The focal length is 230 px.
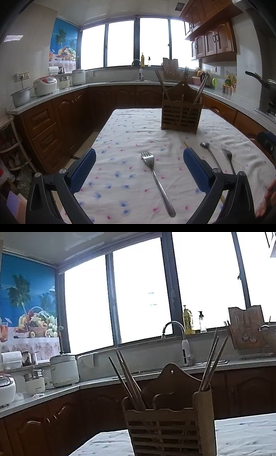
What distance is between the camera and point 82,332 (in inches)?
92.60

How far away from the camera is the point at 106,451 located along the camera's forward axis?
1.502ft

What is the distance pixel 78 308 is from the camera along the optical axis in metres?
2.390

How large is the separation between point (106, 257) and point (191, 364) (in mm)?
1452

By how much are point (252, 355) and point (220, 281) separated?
2.420 ft

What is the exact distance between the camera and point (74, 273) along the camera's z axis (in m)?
2.453

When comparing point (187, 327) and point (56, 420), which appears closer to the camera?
point (56, 420)

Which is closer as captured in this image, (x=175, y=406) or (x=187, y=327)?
(x=175, y=406)

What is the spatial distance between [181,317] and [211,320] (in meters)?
0.255

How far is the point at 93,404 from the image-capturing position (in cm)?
153.7

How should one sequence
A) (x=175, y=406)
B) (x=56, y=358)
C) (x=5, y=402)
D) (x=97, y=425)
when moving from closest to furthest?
(x=175, y=406) < (x=5, y=402) < (x=97, y=425) < (x=56, y=358)

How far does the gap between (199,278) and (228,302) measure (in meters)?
0.325

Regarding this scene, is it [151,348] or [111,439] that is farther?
[151,348]

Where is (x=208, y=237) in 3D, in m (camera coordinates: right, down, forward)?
(0.568, -1.019, 1.910)

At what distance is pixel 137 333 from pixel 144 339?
151 mm

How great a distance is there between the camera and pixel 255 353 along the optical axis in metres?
1.458

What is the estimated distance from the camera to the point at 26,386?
5.020 ft

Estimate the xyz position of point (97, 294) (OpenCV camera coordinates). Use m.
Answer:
(-0.423, -0.519, 2.310)

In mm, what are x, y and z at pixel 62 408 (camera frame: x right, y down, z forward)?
(-496, 381, 1387)

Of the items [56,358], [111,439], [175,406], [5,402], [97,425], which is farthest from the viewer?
[56,358]

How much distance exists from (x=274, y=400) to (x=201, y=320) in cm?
92.5

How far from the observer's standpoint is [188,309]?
186.3cm

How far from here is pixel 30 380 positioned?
1544mm
